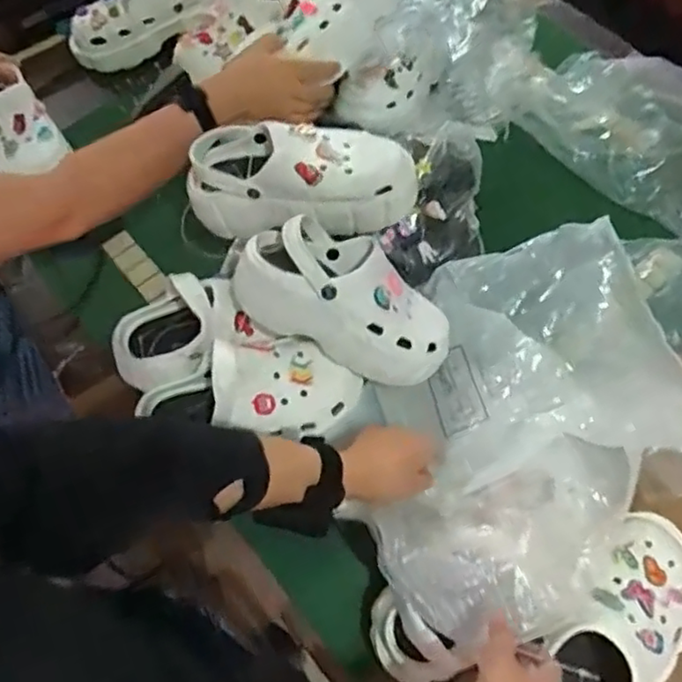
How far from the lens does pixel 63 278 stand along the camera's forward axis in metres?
0.834

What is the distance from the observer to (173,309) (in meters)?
0.743

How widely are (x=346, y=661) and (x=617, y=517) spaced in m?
0.303

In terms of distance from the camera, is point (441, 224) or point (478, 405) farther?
point (441, 224)

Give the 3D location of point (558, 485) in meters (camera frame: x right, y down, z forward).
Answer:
(0.210, 0.139, 0.619)

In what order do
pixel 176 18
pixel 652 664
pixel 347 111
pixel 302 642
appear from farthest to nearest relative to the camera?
pixel 176 18 > pixel 347 111 > pixel 302 642 > pixel 652 664

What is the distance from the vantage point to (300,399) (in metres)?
0.678

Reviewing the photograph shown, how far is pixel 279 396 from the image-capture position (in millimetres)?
671

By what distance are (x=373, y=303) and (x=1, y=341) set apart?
0.482 metres

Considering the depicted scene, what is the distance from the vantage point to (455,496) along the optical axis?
645mm

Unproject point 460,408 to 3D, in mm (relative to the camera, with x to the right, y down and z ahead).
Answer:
(129, 73, 691)

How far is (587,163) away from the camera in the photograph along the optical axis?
0.838 metres

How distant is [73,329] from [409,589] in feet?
1.696

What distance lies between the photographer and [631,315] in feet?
2.215

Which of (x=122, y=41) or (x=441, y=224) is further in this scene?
(x=122, y=41)

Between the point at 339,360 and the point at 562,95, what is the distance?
50.2cm

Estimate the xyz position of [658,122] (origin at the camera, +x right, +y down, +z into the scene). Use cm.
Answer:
(42.5, -29.1, 85.5)

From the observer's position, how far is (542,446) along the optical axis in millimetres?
619

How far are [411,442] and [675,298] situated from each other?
0.404m

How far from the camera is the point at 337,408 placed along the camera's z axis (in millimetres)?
687

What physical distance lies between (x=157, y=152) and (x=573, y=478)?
1.795ft

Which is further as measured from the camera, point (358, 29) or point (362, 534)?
point (358, 29)

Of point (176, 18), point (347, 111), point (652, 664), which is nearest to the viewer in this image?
point (652, 664)
